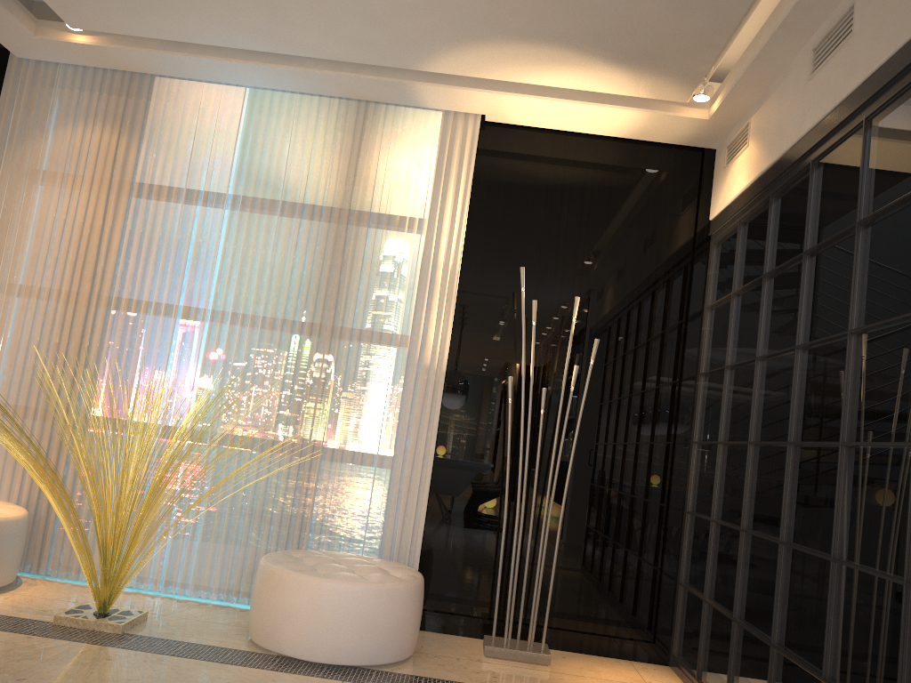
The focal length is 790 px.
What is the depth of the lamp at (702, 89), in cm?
370.3
